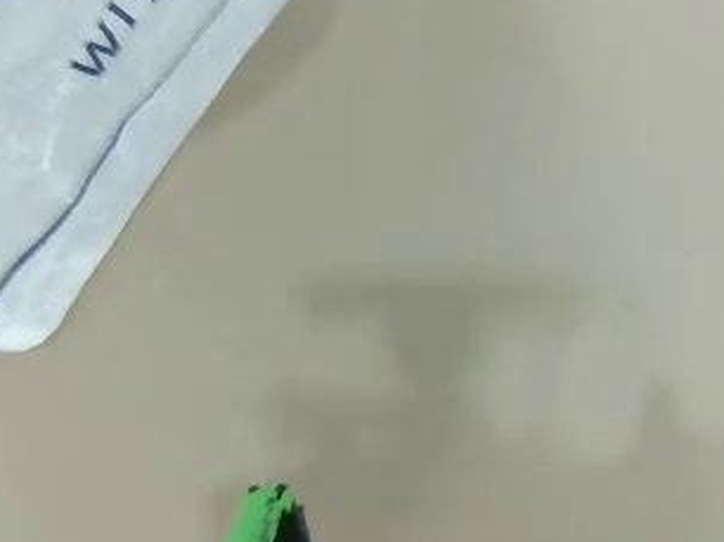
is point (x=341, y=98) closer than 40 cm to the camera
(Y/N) Y
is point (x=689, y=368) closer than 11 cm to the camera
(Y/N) N
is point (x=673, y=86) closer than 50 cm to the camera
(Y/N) Y
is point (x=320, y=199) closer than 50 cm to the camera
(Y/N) Y
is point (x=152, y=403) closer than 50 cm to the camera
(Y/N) Y
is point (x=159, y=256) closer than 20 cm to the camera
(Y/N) N
